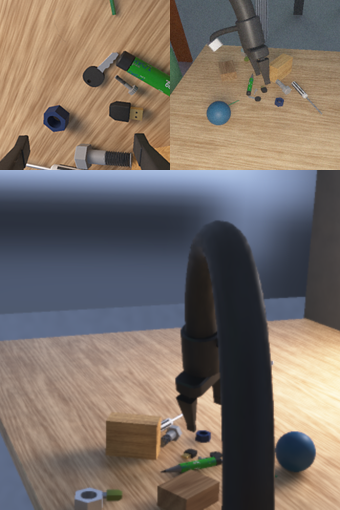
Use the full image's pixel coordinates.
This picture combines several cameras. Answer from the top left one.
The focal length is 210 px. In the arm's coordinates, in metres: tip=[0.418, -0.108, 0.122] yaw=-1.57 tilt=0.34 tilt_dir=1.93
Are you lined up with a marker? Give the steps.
Marker: at (166, 84)
Going straight down, the gripper lands at: (102, 95)
Gap right in the image ≈ 0.056 m
Gap up in the image ≈ 0.027 m
Image right, in the arm's axes = (cos(yaw), sin(yaw)) = (cos(-1.57), sin(-1.57)) = (0.001, -1.000)
Image up, in the arm's axes = (-sin(yaw), cos(yaw)) = (1.000, 0.001)
Move = gap right × image right + gap up × image up = 0.056 × (0.001, -1.000) + 0.027 × (1.000, 0.001) = (0.027, -0.056) m
New position = tip + move = (0.418, -0.108) + (0.027, -0.056) = (0.445, -0.164) m
Distance to move = √(0.027² + (-0.056)²) = 0.062 m
Lined up (within 0.02 m)? 0.062 ≥ 0.02, so no
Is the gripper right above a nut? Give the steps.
Nut: at (54, 122)
Going straight down, the gripper lands at: (102, 95)
Gap right in the image ≈ -0.054 m
Gap up in the image ≈ -0.042 m
Image right, in the arm's axes = (cos(yaw), sin(yaw)) = (cos(-1.57), sin(-1.57)) = (0.001, -1.000)
Image up, in the arm's axes = (-sin(yaw), cos(yaw)) = (1.000, 0.001)
Move = gap right × image right + gap up × image up = -0.054 × (0.001, -1.000) + (-0.042) × (1.000, 0.001) = (-0.042, 0.054) m
New position = tip + move = (0.418, -0.108) + (-0.042, 0.054) = (0.376, -0.054) m
Distance to move = √((-0.042)² + 0.054²) = 0.068 m
Lined up (within 0.02 m)? 0.068 ≥ 0.02, so no
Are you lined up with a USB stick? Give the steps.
USB stick: at (124, 111)
Going straight down, the gripper lands at: (102, 95)
Gap right in the image ≈ 0.024 m
Gap up in the image ≈ -0.009 m
Image right, in the arm's axes = (cos(yaw), sin(yaw)) = (cos(-1.57), sin(-1.57)) = (0.001, -1.000)
Image up, in the arm's axes = (-sin(yaw), cos(yaw)) = (1.000, 0.001)
Move = gap right × image right + gap up × image up = 0.024 × (0.001, -1.000) + (-0.009) × (1.000, 0.001) = (-0.009, -0.024) m
New position = tip + move = (0.418, -0.108) + (-0.009, -0.024) = (0.409, -0.132) m
Distance to move = √((-0.009)² + (-0.024)²) = 0.026 m
Lined up (within 0.02 m)? 0.026 ≥ 0.02, so no
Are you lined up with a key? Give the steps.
Key: at (98, 71)
Going straight down, the gripper lands at: (102, 95)
Gap right in the image ≈ -0.004 m
Gap up in the image ≈ 0.027 m
Image right, in the arm's axes = (cos(yaw), sin(yaw)) = (cos(-1.57), sin(-1.57)) = (0.001, -1.000)
Image up, in the arm's axes = (-sin(yaw), cos(yaw)) = (1.000, 0.001)
Move = gap right × image right + gap up × image up = -0.004 × (0.001, -1.000) + 0.027 × (1.000, 0.001) = (0.027, 0.004) m
New position = tip + move = (0.418, -0.108) + (0.027, 0.004) = (0.445, -0.104) m
Distance to move = √(0.027² + 0.004²) = 0.027 m
Lined up (within 0.02 m)? 0.027 ≥ 0.02, so no
